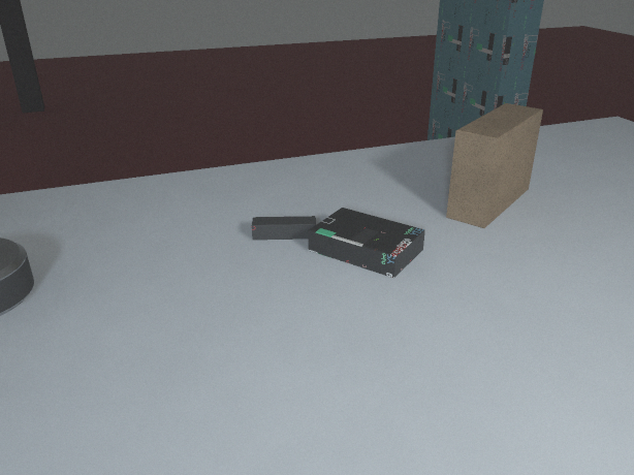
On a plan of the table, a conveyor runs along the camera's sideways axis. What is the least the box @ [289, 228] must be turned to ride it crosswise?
88 degrees
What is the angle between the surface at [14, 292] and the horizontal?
90 degrees
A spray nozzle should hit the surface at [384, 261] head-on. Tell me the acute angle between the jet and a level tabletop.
0 degrees
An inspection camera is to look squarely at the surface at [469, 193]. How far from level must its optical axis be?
0 degrees
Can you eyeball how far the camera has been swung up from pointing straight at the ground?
62 degrees
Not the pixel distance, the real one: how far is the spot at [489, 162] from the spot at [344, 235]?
16 centimetres
